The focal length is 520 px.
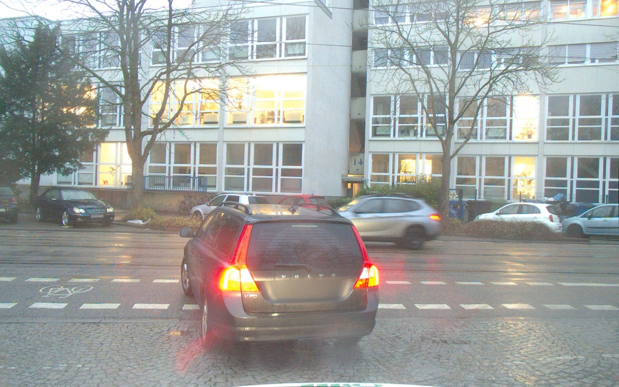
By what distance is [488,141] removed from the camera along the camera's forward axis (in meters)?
34.3

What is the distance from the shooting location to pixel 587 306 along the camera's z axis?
8.28 m

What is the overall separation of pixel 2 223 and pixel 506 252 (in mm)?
18607

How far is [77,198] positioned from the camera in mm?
21732

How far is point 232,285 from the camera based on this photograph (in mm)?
4847

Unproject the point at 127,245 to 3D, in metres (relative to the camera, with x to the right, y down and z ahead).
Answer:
(-5.08, 1.42, 14.14)

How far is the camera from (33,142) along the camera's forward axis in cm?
2561

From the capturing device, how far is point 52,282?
893 cm

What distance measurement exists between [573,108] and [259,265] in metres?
33.0

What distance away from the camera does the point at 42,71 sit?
26285mm

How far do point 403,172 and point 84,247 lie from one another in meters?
29.5

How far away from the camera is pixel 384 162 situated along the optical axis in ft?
126

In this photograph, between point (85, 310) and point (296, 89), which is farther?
point (296, 89)

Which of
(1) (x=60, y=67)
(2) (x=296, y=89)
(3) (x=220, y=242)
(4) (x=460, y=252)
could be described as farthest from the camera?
(2) (x=296, y=89)

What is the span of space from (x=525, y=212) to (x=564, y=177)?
1181 centimetres

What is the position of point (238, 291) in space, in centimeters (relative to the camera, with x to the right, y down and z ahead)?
(-71, 90, 485)

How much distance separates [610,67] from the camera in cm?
3190

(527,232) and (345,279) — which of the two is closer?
(345,279)

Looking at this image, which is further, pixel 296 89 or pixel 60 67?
pixel 296 89

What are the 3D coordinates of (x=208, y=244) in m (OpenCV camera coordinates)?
(-1.01, 0.50, 4.95)

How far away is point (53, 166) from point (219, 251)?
24024mm

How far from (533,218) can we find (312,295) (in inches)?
794

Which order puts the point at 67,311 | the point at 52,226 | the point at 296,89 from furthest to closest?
the point at 296,89
the point at 52,226
the point at 67,311
